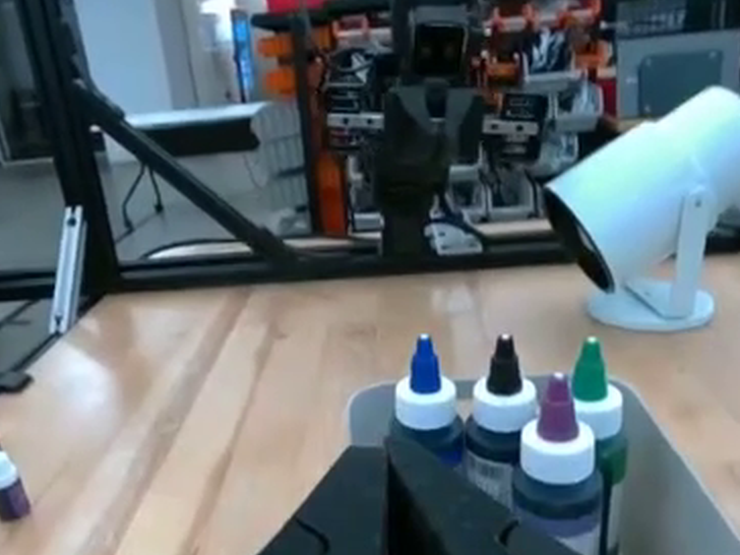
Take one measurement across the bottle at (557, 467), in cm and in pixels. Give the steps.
Actual span ≈ 2.7 cm
Edge pixels: (521, 467), (594, 467)
Apparent span = 594 − 521 = 73 px
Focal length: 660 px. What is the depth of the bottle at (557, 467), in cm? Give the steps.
Distance = focal length × actual span / apparent span = 660 × 2.7 / 73 = 24.4 cm
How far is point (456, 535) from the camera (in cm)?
7.1
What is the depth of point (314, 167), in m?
2.60
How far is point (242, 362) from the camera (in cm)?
58.1
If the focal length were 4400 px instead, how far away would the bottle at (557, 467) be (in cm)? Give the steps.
Distance = focal length × actual span / apparent span = 4400 × 2.7 / 73 = 162.7 cm
